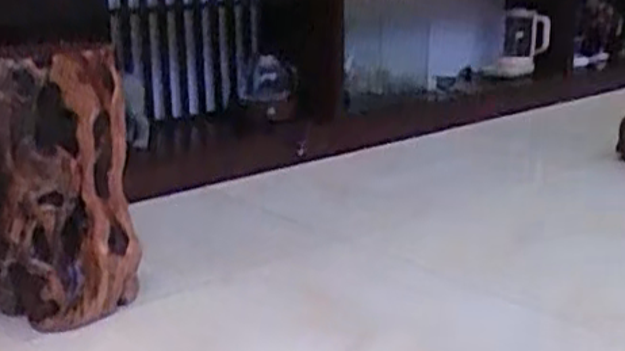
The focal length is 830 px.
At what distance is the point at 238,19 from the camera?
2543mm

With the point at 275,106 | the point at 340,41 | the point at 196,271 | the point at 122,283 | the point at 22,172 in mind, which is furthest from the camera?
the point at 340,41

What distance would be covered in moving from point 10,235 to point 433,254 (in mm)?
769

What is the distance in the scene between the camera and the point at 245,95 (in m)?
2.44

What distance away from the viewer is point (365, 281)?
1586 millimetres

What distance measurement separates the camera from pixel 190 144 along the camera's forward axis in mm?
2472

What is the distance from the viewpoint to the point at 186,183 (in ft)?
6.88

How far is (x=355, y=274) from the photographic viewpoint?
161.1 centimetres

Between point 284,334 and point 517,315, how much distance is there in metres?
0.42

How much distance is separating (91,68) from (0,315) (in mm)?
434

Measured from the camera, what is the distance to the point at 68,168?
4.221 feet

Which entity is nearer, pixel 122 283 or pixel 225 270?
pixel 122 283

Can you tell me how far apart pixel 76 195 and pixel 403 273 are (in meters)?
0.61

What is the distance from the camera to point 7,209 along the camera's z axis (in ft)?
4.08

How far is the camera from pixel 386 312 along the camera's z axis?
1.55 m

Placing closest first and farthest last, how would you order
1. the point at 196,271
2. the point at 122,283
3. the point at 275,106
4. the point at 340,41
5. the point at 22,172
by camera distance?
the point at 22,172
the point at 122,283
the point at 196,271
the point at 275,106
the point at 340,41

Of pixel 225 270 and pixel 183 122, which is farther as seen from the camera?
pixel 183 122

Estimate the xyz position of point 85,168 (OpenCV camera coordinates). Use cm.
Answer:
(-35.7, -1.1, 130.0)

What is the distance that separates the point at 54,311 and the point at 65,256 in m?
0.09

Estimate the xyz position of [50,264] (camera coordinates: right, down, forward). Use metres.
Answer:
(-0.405, 0.138, 1.276)

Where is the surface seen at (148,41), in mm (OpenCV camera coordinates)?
(-475, -387, 2402)

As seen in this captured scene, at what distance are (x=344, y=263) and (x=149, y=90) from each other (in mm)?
1111

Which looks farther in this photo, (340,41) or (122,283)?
(340,41)
